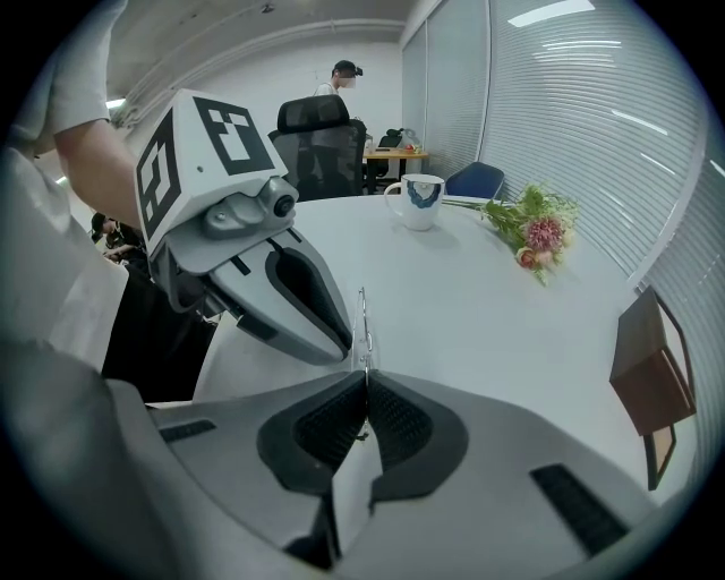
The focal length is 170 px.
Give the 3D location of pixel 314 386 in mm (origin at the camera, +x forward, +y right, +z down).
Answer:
(79, -27, 51)

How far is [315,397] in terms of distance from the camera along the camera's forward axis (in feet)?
0.218

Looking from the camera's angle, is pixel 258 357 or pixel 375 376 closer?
pixel 375 376

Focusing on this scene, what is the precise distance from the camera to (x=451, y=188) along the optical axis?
0.968 metres

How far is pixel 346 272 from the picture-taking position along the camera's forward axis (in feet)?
0.786

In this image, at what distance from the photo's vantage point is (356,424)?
8.8 centimetres

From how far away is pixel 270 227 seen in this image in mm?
110

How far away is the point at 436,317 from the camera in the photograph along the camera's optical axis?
184 millimetres

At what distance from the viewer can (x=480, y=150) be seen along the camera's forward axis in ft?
2.638

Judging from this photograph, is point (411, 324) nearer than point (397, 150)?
Yes

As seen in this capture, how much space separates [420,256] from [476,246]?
0.120 meters

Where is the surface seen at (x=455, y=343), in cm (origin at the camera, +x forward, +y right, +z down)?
(16.1, 9.2, 5.8)

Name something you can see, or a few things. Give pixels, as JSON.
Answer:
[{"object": "glasses", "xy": [360, 323]}]

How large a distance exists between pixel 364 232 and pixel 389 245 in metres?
0.061

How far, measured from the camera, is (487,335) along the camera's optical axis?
16.3 centimetres

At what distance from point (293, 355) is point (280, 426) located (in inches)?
2.69

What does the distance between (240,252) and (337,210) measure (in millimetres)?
350

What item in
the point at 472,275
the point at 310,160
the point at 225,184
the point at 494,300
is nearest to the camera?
the point at 225,184
